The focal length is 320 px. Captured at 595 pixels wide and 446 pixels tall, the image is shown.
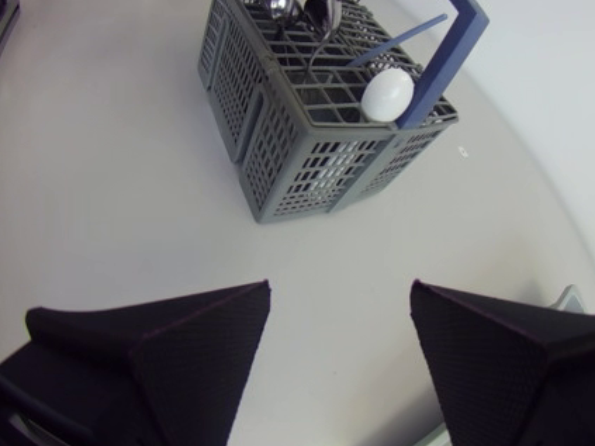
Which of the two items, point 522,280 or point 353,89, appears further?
point 522,280

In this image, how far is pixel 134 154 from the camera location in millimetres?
249

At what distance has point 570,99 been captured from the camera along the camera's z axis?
1.418 ft

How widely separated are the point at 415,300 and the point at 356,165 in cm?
13.1

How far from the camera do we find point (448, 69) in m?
0.149

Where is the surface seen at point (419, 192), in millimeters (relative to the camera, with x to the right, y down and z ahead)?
(140, -35, 347)

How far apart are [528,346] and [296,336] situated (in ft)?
0.655

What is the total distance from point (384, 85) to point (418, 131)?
52 millimetres

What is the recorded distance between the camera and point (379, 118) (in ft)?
0.581

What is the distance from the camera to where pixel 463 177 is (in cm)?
39.4

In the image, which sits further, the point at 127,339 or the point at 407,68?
the point at 407,68

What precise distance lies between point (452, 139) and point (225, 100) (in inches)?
13.52

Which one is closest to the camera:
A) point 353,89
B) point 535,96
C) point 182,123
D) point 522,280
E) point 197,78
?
point 353,89

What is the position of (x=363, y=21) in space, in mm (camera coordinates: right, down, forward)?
(56, -189, 253)

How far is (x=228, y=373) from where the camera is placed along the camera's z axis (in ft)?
0.279

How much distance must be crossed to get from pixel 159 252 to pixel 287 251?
0.101m

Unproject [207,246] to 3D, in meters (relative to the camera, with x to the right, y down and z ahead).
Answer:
(-0.069, 0.018, 0.237)

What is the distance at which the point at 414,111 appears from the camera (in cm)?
17.3

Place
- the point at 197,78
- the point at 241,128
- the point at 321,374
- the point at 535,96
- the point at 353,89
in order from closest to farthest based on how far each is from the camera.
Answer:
the point at 353,89 < the point at 321,374 < the point at 241,128 < the point at 197,78 < the point at 535,96

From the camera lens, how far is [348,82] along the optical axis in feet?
0.634

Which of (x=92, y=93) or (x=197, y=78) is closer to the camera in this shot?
(x=92, y=93)

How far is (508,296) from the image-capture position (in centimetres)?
32.0

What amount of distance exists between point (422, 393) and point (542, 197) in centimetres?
47.2
